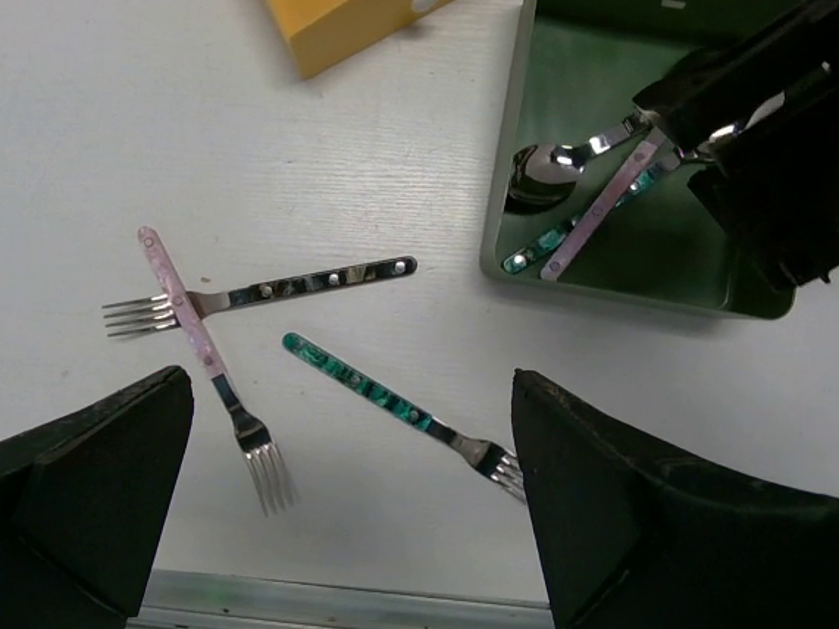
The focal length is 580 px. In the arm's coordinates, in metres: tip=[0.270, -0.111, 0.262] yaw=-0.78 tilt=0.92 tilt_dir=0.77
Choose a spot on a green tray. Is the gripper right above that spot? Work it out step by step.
Green tray: at (660, 252)
Going straight down, the gripper lands at: (354, 354)
Error right in the picture ~ 0.213 m
Error up in the picture ~ 0.072 m
Picture right, in the arm's axes = (cos(yaw), sin(yaw)) = (cos(-0.78), sin(-0.78)) = (0.711, -0.703)
Picture up, in the arm's axes = (-sin(yaw), cos(yaw)) = (0.703, 0.711)
Move = error right * picture right + error up * picture up = 0.213 * (0.711, -0.703) + 0.072 * (0.703, 0.711) = (0.202, -0.099) m
Goal = tip + move = (0.270, -0.111) + (0.202, -0.099) = (0.472, -0.210) m
Distance to move = sqrt(0.202**2 + (-0.099)**2) = 0.225 m
Lined up (within 0.02 m)? 0.225 >= 0.02, so no
